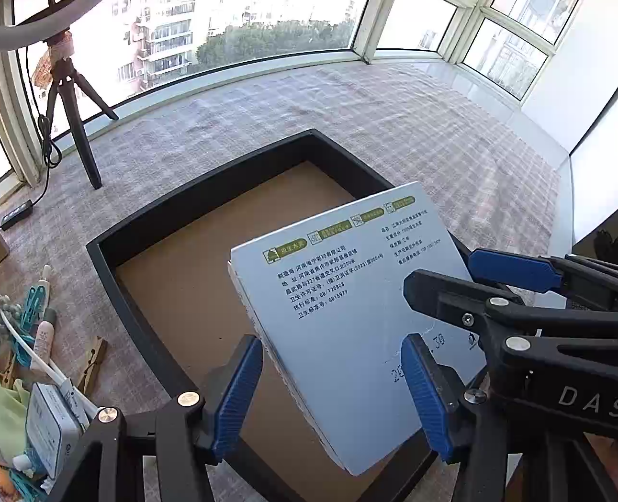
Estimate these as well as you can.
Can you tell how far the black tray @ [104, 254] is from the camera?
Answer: 23.5 cm
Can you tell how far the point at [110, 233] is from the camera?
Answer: 23.6 cm
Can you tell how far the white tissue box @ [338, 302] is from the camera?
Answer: 11.2 cm
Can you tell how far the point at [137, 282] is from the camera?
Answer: 25.9 cm
